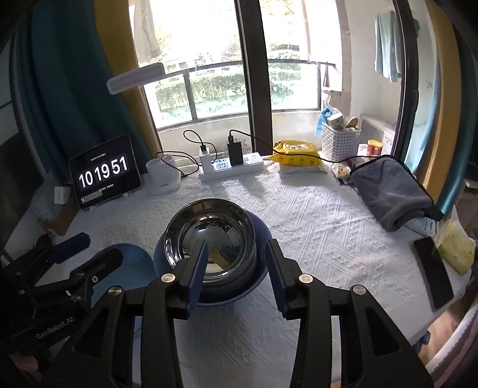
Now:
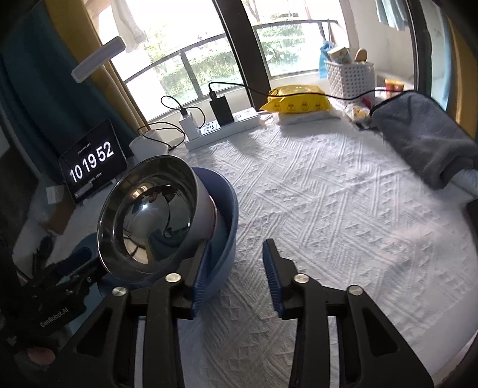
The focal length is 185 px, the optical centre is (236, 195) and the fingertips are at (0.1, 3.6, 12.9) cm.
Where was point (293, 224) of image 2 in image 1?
[292, 250]
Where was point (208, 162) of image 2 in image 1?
[222, 196]
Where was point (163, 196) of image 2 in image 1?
[220, 226]
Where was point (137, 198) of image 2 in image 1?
[200, 223]
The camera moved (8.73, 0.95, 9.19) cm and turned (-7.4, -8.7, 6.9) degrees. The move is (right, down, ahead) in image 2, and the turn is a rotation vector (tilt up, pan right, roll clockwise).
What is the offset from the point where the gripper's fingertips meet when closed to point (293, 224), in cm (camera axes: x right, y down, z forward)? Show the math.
Same point in image 1: (292, 250)
Lens distortion: too large to triangulate
Estimated depth: about 20.4 cm
Right of the camera: about 6.6 cm
Down from the camera: about 3.4 cm
Offset = (right, down, depth) - fingertips = (6.6, 3.4, 20.4) - (0.1, 3.6, 12.9) = (6.5, -0.2, 7.5) cm
If I closed now, would that point be between the fingertips? no
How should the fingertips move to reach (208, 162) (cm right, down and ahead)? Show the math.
Same point in image 1: (222, 196)
Lens distortion: small
With the camera's turn undone = (222, 196) rotated by (7.4, 8.7, -6.9) degrees = (249, 172)
Shift in x = 249 - 208 = 41 px
Pixels from centre = 249 - 236 = 13 px
Depth = (focal length * move right - pixels from centre * move ahead) / shift = (185 * 8.73 - 13 * 9.19) / 41 = (1615.05 - 119.47) / 41 = 1495.58 / 41 = 36.5 cm
Right of the camera = (x - centre x) * depth / focal length = (208 - 236) * 36.5 / 185 = -5.5 cm
Down from the camera = (y - centre y) * depth / focal length = (162 - 195) * 36.5 / 185 = -6.5 cm
Offset = (right, down, depth) - fingertips = (-5.5, -6.5, 36.5) - (0.1, 3.6, 12.9) = (-5.6, -10.1, 23.6) cm
If I closed now, would that point be between the fingertips? no
